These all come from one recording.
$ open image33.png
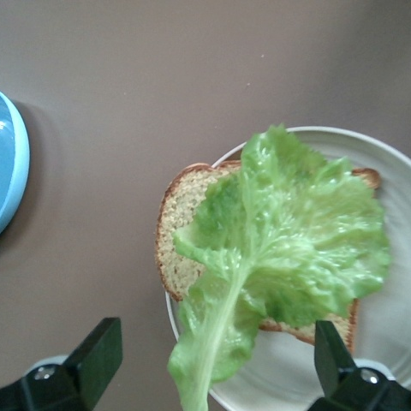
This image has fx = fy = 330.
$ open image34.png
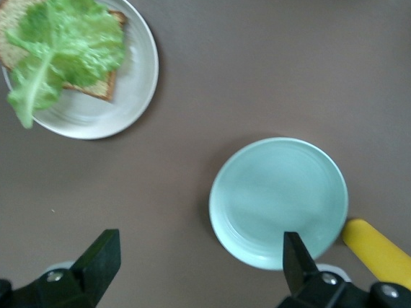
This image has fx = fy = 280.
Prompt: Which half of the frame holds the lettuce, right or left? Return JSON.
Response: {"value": "left"}

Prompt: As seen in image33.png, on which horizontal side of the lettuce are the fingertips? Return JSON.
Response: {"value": "left"}

